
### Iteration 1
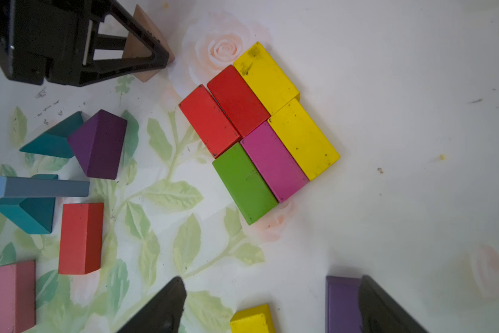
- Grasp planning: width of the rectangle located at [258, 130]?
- Around 2.9 cm.

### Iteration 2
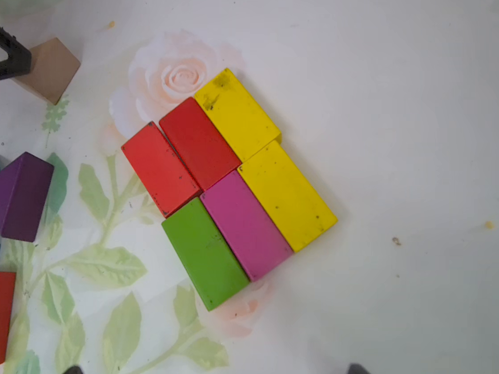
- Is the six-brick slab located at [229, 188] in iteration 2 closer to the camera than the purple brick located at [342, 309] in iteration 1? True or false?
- False.
